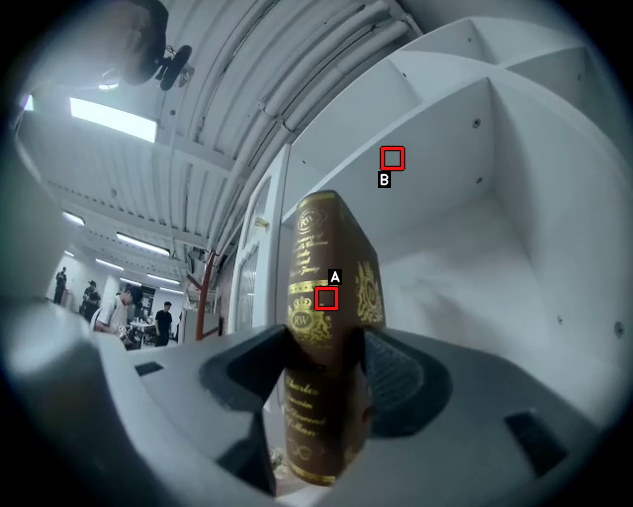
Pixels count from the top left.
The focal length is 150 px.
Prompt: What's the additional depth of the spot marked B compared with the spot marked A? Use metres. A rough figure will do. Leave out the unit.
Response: 0.08

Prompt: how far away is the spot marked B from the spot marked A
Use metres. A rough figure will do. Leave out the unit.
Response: 0.19

